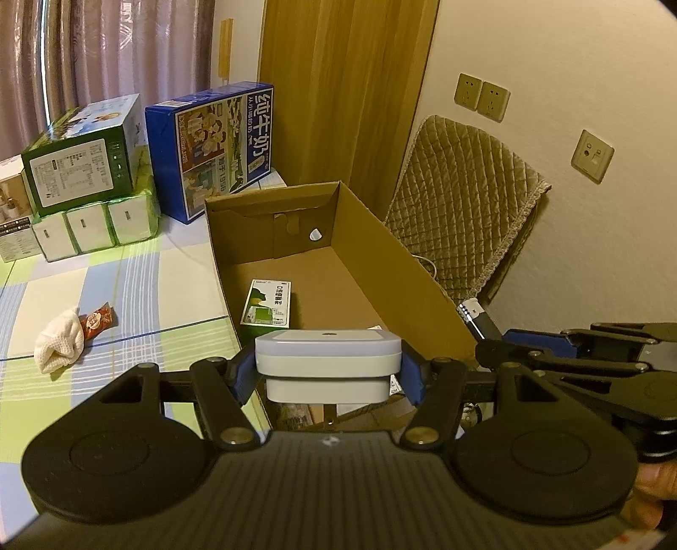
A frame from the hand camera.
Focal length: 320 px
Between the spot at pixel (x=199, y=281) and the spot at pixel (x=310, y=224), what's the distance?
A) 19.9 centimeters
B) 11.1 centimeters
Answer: A
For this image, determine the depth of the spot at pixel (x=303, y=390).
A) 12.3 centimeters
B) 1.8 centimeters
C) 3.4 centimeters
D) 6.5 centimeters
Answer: A
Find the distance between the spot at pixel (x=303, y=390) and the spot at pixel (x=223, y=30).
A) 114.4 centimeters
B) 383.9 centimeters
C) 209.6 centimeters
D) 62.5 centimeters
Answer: A
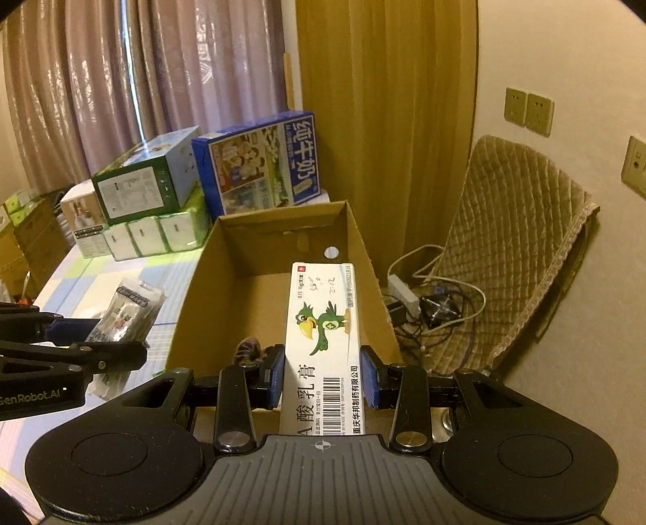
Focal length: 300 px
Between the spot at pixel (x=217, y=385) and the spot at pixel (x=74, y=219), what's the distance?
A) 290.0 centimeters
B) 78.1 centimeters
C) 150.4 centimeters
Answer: B
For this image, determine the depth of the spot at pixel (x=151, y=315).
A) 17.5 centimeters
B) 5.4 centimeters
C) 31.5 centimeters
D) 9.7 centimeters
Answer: A
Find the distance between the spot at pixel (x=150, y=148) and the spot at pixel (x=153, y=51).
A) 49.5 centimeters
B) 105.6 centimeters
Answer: B
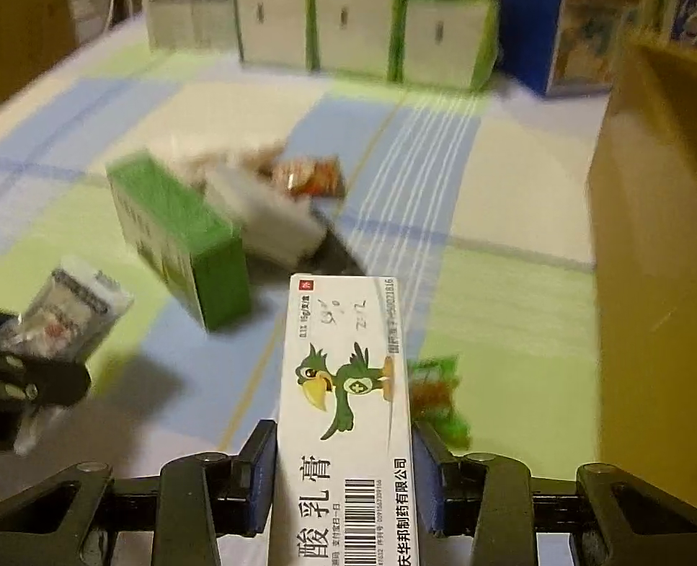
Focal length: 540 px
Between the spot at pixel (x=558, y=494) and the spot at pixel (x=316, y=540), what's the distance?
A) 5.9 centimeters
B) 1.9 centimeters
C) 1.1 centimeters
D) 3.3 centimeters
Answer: A
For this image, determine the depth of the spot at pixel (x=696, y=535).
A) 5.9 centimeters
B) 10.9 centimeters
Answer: A
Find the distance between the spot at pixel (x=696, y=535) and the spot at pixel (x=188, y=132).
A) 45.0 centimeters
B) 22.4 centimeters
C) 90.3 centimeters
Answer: A
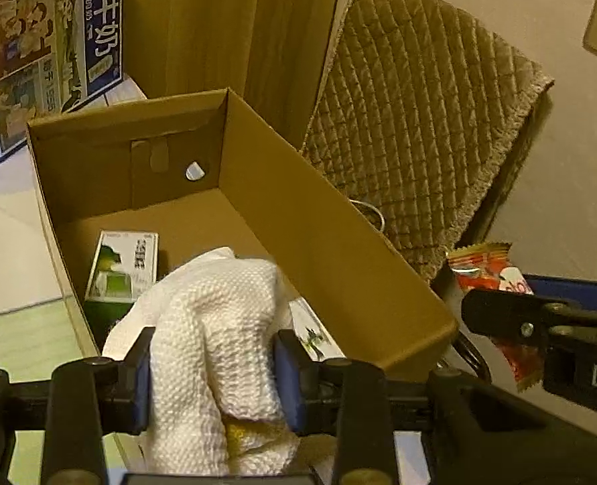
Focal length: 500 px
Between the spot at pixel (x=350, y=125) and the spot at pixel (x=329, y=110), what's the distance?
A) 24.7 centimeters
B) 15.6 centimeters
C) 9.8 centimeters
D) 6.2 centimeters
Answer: D
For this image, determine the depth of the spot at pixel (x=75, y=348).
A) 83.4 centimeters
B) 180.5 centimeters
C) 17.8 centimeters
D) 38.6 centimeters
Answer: D
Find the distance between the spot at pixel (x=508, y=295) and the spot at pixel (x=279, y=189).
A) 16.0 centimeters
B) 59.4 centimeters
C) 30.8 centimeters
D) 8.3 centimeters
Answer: C
